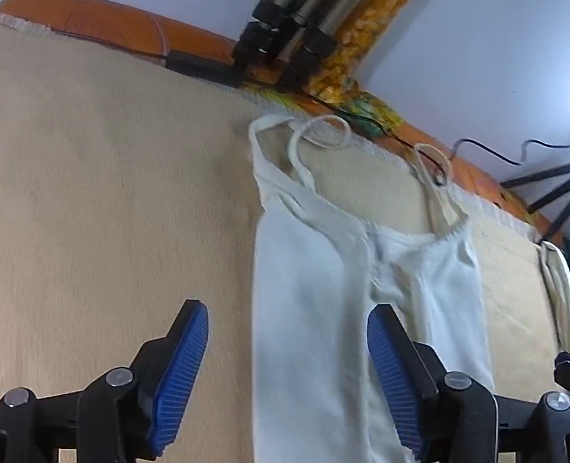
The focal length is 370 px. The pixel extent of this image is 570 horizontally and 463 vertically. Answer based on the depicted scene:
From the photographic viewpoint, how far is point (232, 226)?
221mm

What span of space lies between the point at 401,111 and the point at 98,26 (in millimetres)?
359

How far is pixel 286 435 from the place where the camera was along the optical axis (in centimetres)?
16.9

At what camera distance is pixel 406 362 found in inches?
3.27

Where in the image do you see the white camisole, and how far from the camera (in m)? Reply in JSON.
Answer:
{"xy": [314, 335], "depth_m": 0.208}

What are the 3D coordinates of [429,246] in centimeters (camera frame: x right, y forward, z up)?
(12.7, 30.2, -1.4)

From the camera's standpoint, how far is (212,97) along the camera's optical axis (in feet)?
0.869

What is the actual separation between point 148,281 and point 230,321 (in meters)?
0.049

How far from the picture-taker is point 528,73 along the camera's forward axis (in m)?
0.348

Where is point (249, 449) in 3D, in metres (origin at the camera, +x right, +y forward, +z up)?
(-0.018, 0.161, -0.112)

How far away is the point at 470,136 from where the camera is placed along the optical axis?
0.450 meters

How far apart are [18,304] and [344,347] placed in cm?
18.4

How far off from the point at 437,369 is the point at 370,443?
0.142m

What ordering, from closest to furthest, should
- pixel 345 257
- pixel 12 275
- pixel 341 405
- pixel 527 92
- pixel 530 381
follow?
1. pixel 12 275
2. pixel 341 405
3. pixel 345 257
4. pixel 530 381
5. pixel 527 92

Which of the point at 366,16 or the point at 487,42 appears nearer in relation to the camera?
the point at 366,16

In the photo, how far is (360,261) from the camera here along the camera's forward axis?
0.255 metres

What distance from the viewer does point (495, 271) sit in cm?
37.0

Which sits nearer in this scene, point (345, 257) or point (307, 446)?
point (307, 446)
